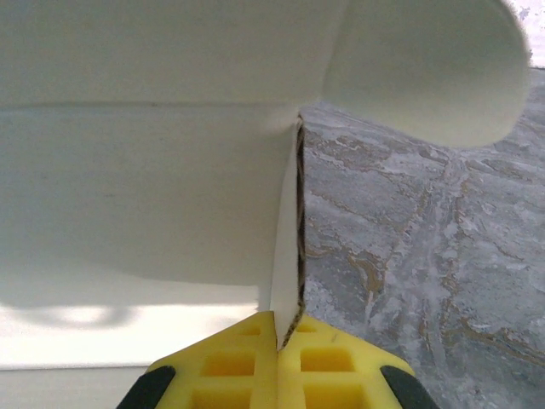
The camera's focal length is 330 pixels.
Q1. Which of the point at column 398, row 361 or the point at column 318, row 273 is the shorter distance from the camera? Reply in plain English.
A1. Closer: the point at column 398, row 361

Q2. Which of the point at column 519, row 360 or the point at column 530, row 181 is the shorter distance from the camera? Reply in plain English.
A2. Closer: the point at column 519, row 360

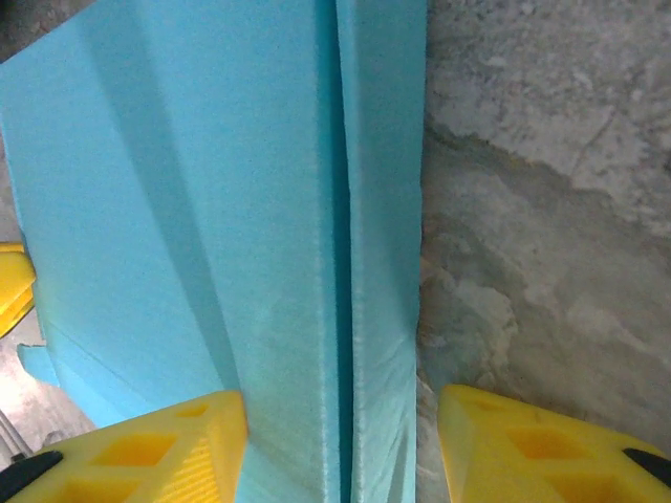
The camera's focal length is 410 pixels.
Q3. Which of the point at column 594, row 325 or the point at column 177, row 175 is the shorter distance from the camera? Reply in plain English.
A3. Closer: the point at column 594, row 325

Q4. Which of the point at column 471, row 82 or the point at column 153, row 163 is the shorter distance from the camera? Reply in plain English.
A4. Closer: the point at column 471, row 82

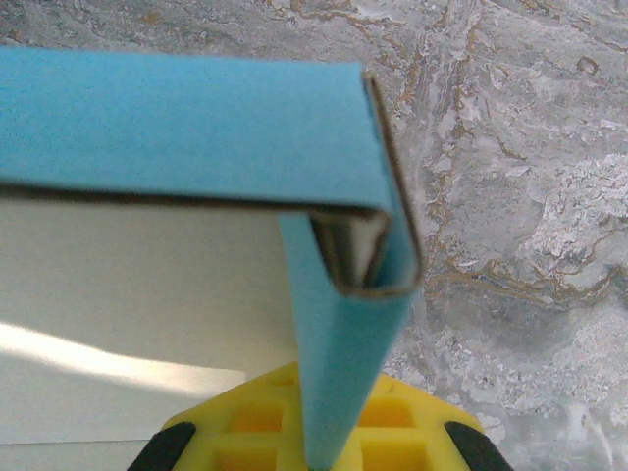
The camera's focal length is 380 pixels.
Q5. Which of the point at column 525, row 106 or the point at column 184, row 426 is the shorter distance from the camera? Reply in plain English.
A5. Closer: the point at column 184, row 426

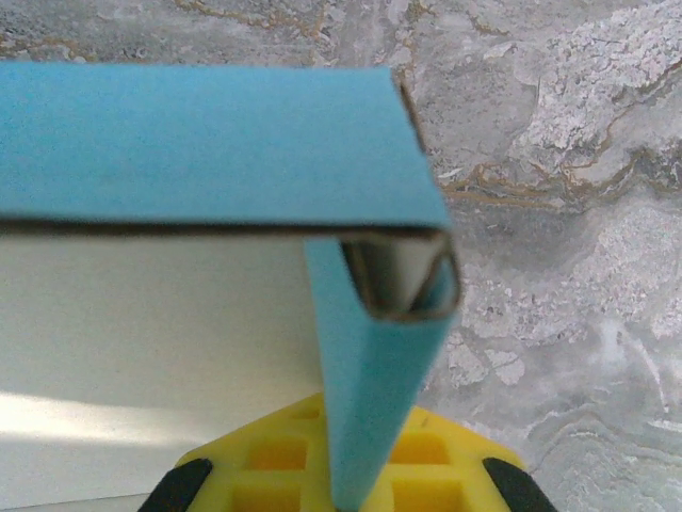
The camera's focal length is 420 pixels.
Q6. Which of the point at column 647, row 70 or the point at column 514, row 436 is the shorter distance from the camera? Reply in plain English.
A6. Closer: the point at column 514, row 436

